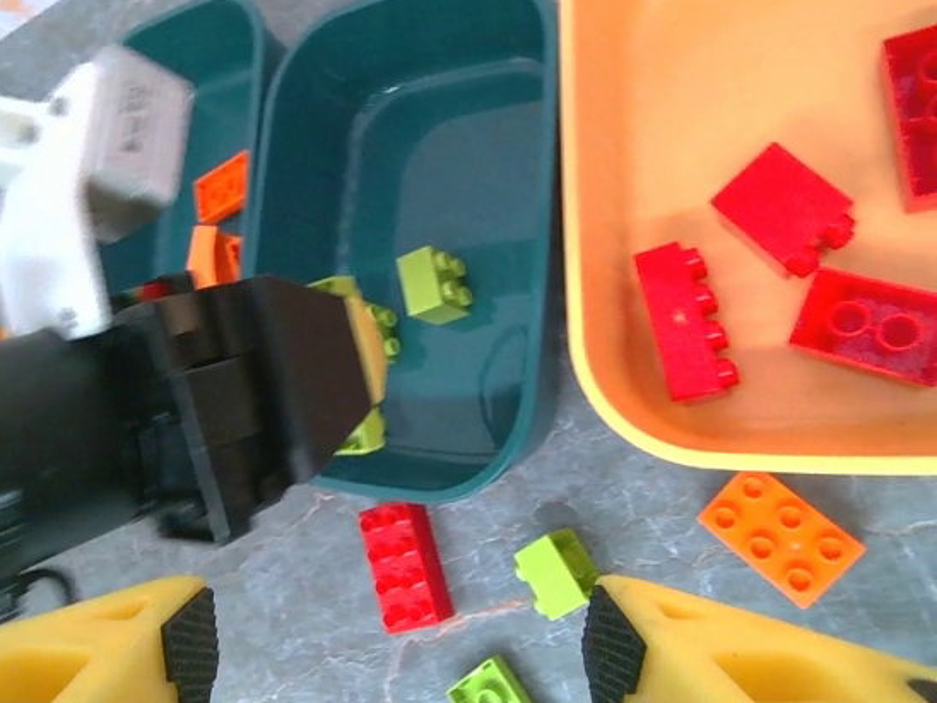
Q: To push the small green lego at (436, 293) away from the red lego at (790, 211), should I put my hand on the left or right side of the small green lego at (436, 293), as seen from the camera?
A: right
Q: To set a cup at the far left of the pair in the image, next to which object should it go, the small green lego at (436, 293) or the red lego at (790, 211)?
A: the small green lego
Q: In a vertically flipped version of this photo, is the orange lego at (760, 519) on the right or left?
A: right
